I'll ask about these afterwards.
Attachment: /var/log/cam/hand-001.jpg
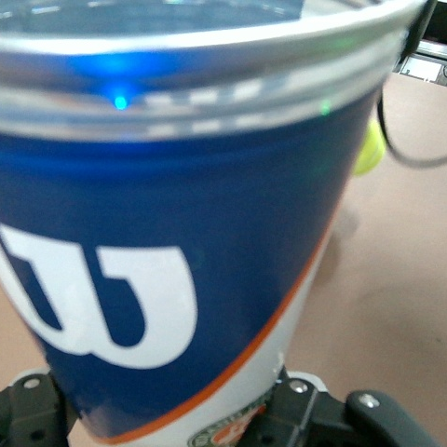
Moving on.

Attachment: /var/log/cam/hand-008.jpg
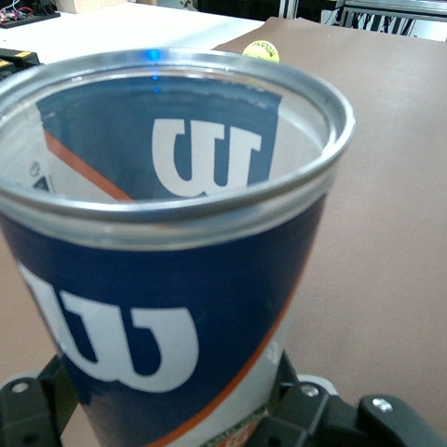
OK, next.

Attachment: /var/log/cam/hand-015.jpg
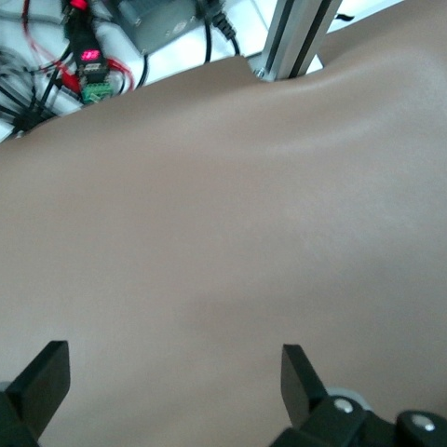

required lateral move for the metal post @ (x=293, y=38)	Right.
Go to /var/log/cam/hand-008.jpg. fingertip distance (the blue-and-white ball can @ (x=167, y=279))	10.3 centimeters.
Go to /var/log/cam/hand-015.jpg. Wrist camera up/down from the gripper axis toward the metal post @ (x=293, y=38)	Up.
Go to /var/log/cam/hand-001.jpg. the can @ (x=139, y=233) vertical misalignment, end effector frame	Up by 7.1 centimeters.
